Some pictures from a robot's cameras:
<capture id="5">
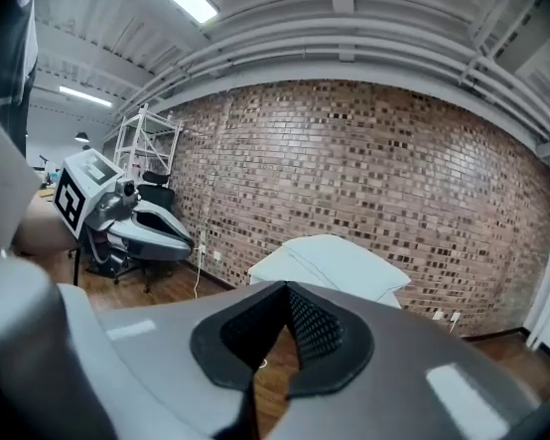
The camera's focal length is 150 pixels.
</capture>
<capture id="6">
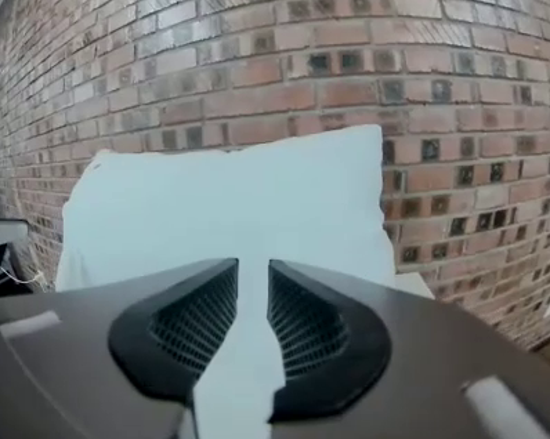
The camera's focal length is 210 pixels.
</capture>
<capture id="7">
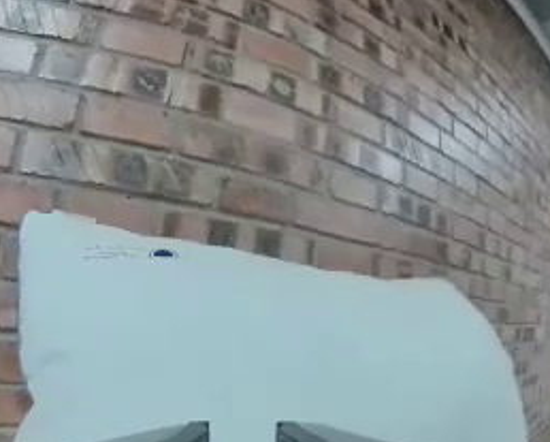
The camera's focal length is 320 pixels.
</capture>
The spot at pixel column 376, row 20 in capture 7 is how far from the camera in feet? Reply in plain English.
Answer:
Its depth is about 2.1ft.
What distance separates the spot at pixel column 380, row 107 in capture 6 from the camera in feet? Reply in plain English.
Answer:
The spot at pixel column 380, row 107 in capture 6 sits about 1.1ft away.
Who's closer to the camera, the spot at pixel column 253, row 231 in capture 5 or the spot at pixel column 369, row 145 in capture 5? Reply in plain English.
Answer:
Pretty sure it's the spot at pixel column 369, row 145 in capture 5.
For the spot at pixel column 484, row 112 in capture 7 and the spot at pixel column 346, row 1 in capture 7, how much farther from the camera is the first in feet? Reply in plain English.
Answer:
by 0.8ft
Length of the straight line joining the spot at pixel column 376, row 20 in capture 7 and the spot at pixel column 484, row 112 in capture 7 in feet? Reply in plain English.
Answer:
Approximately 1.5ft.
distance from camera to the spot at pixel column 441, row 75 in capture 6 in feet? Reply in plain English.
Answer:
1.0ft or so.
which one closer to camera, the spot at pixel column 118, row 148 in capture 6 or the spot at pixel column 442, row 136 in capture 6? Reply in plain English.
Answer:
The spot at pixel column 442, row 136 in capture 6 is in front.
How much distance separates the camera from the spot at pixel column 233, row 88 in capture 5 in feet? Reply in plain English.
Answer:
Close to 4.6ft.
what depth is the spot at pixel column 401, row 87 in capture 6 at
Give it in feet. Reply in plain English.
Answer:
1.0ft or so.
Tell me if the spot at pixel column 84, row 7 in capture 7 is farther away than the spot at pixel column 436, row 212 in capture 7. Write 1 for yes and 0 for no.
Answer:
0
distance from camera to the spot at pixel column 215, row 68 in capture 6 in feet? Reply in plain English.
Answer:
1.1ft from the camera.
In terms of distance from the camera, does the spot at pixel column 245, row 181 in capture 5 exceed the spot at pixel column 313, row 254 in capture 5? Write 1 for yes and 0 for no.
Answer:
1
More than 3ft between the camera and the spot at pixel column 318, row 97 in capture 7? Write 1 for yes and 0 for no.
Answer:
0
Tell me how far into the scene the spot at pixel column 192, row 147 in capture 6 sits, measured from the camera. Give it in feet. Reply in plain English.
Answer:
Somewhere near 1.4ft.
